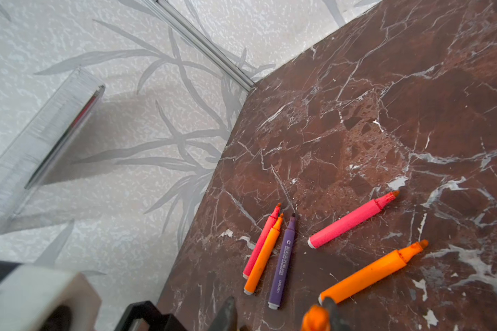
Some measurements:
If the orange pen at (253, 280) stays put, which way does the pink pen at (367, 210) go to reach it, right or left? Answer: Left
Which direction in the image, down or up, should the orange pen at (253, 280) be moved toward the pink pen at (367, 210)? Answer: Up
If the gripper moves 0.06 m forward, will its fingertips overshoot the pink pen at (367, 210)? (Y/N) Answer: N
